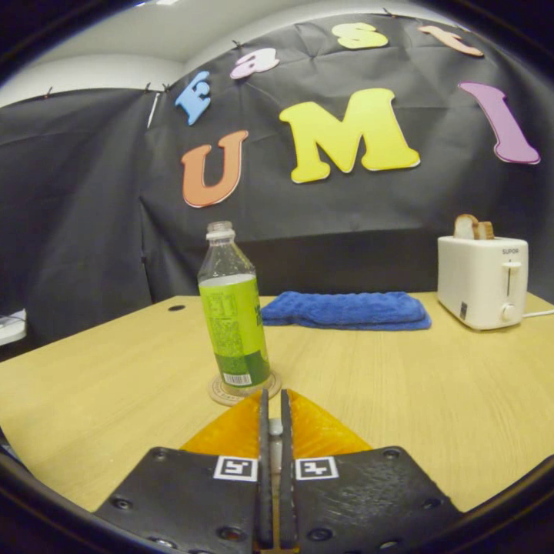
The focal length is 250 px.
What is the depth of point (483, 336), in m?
0.293
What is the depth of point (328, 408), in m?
0.230
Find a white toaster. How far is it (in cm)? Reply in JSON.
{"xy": [481, 289], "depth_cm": 29.2}
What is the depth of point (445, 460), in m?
0.118
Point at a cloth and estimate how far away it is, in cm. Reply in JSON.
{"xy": [368, 310], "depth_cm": 47.2}
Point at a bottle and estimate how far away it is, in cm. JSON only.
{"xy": [228, 278], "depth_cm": 23.5}
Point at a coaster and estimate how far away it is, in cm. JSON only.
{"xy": [228, 398], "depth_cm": 26.2}
